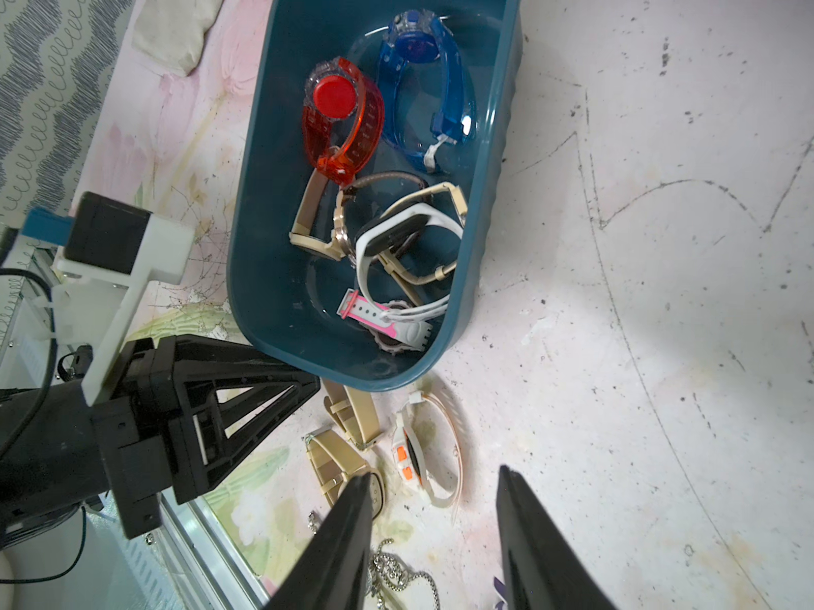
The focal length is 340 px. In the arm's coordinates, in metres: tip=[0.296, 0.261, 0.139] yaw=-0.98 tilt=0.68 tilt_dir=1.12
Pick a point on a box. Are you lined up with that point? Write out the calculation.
Box: pixel (259, 158)
Spot straight below the gripper: (510, 410)
Error right in the picture ≈ -0.151 m
Error up in the picture ≈ 0.150 m
Picture right, in the arm's axes = (cos(yaw), sin(yaw)) = (cos(-0.98), sin(-0.98)) = (0.557, -0.830)
Picture up, in the arm's axes = (-sin(yaw), cos(yaw)) = (0.830, 0.557)
Move = error right × picture right + error up × picture up = -0.151 × (0.557, -0.830) + 0.150 × (0.830, 0.557) = (0.040, 0.209) m
Goal = tip + move = (0.296, 0.261) + (0.040, 0.209) = (0.336, 0.470) m
Distance to move = √(0.040² + 0.209²) = 0.213 m
Lined up (within 0.02 m)? 0.213 ≥ 0.02, so no
